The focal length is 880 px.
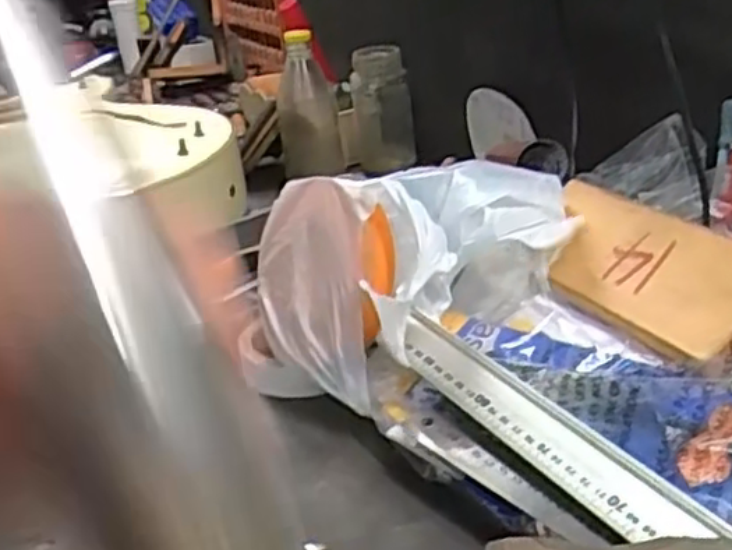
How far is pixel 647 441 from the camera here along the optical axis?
16.65 inches

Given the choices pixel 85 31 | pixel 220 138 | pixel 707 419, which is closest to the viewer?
pixel 707 419

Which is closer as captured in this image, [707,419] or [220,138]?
[707,419]

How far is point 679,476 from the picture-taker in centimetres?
41.5

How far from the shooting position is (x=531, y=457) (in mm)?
438

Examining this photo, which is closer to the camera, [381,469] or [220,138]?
[381,469]

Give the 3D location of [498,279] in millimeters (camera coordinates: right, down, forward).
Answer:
(86, 3, 565)

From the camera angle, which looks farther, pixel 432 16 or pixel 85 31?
pixel 85 31

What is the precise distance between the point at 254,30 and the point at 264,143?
1.389ft

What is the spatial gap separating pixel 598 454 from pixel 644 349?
9.6 centimetres

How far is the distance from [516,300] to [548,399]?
110 mm

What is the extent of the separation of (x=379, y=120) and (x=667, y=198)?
0.47 meters

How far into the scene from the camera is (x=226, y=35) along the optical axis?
1.42 metres

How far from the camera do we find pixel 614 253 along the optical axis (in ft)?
1.82

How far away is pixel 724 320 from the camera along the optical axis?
1.535 ft

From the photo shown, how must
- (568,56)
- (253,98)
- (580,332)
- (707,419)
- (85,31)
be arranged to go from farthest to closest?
(85,31) → (253,98) → (568,56) → (580,332) → (707,419)

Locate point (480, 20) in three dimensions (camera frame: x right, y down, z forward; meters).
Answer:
(0.113, -0.253, 0.865)

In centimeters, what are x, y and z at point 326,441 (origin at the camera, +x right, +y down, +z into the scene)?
(-2.5, 10.6, 55.8)

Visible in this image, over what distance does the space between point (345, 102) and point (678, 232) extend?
61.8 cm

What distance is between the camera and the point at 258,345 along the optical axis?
25.23 inches

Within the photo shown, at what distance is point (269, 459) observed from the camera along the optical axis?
0.55 meters

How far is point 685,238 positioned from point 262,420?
296mm

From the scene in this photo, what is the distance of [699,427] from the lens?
1.358ft
